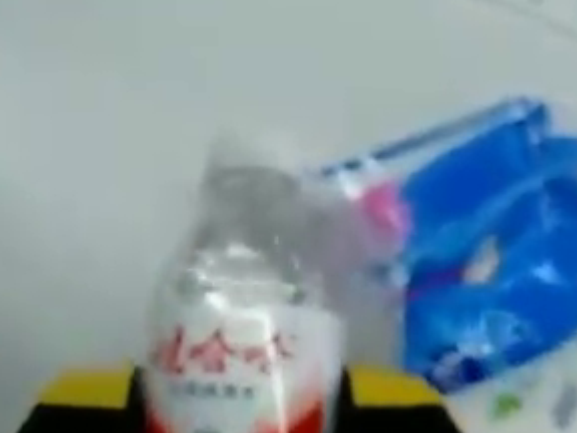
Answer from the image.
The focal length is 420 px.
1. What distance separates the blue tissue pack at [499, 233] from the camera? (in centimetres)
Maybe 13.8 cm.
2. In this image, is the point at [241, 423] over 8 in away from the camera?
no
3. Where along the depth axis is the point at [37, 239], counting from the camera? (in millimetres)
166 mm or so.
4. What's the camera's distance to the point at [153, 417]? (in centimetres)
I'd say 8.5 cm.
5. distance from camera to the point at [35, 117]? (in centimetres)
Estimated at 20.3 cm.
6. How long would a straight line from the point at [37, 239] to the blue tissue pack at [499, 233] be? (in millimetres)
Looks like 188 mm.
